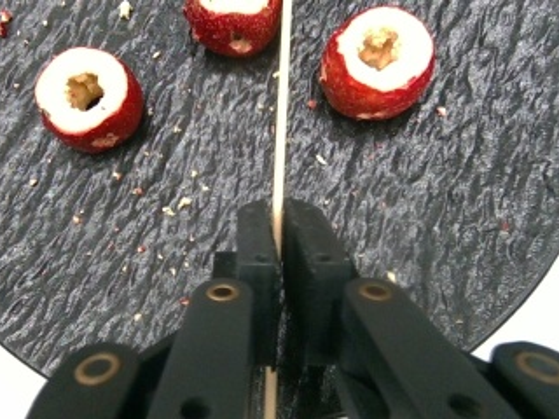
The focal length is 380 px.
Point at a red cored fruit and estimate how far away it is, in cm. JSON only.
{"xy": [88, 88], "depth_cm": 11.5}
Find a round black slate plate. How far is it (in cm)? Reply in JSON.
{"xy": [449, 194], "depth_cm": 11.0}
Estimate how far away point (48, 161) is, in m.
0.120
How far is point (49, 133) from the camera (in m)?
0.122
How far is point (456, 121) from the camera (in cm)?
11.4
